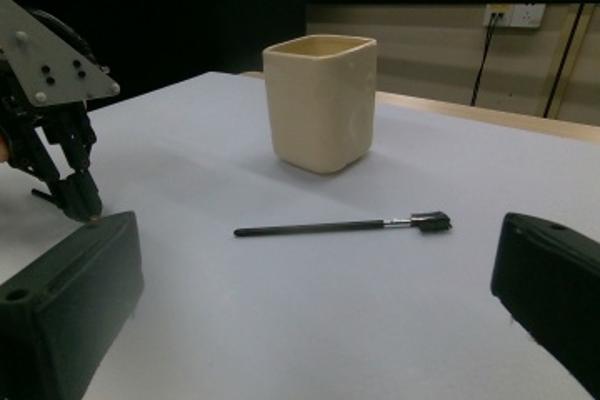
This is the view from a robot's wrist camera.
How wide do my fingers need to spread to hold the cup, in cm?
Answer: That'd be about 9.8 cm.
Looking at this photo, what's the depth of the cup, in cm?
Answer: The camera is 28.1 cm from the cup.
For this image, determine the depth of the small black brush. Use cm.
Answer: 26.7 cm, roughly.
